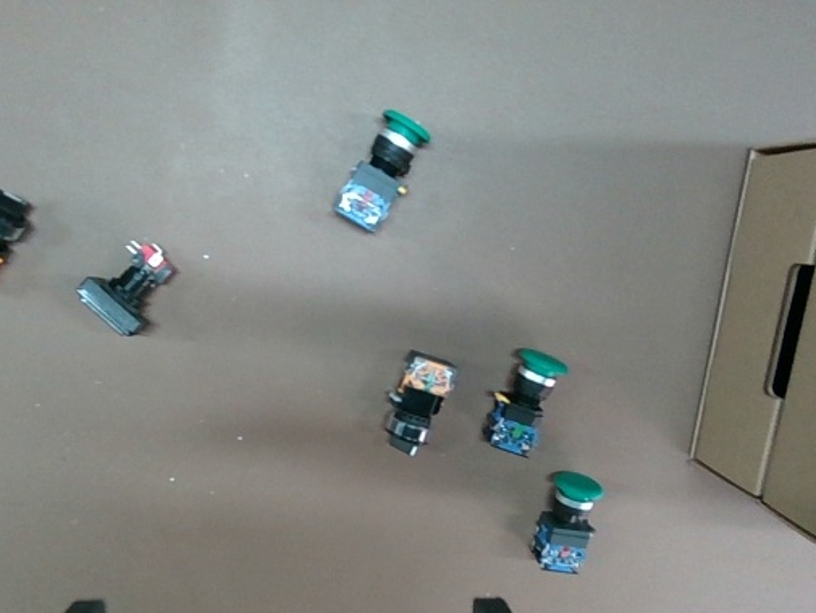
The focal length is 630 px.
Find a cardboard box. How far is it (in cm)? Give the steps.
Location: (768, 429)
Opposite edges: (766, 149), (766, 503)
Size in the image = 503 - 149 = 354 px
Actual size ~ 24.9 cm
Depth = focal length * actual size / size in the image = 630 * 24.9 / 354 = 44.3 cm
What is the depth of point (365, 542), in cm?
53.3
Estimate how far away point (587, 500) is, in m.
0.492
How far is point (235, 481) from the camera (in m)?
0.518
